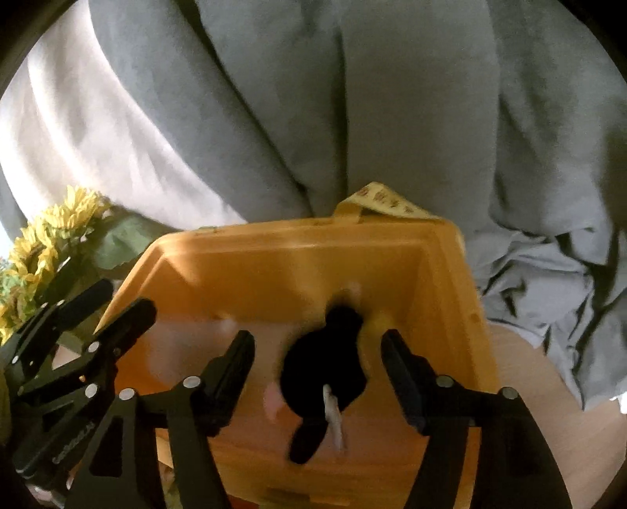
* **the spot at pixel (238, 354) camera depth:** 9 cm
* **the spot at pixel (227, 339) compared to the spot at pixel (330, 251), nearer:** The spot at pixel (330, 251)
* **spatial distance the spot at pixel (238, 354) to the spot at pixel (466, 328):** 11 cm
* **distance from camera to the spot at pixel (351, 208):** 18 cm
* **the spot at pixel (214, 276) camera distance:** 24 cm
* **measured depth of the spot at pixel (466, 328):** 11 cm
